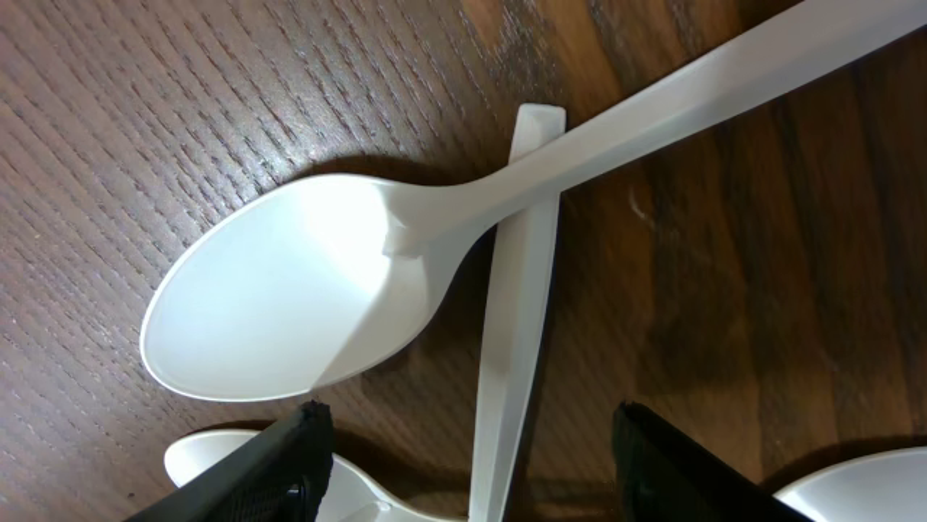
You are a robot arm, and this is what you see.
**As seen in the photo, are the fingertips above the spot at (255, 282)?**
no

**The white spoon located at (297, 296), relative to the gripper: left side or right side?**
left

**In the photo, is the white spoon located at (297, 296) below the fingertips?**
no

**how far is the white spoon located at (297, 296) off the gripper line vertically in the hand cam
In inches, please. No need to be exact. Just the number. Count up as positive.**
+1

